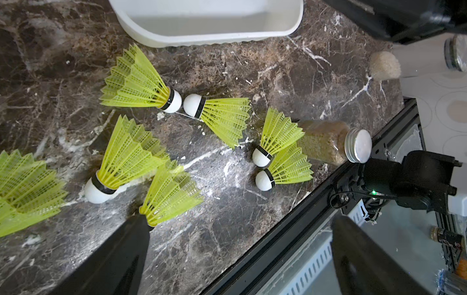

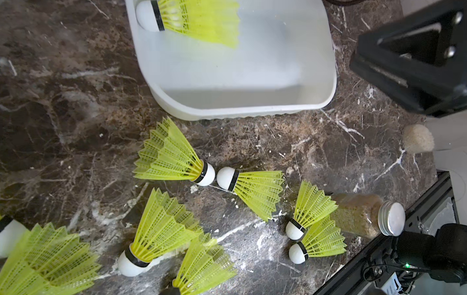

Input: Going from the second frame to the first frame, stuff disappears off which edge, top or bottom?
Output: Top
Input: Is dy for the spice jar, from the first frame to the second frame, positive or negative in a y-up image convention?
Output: Negative
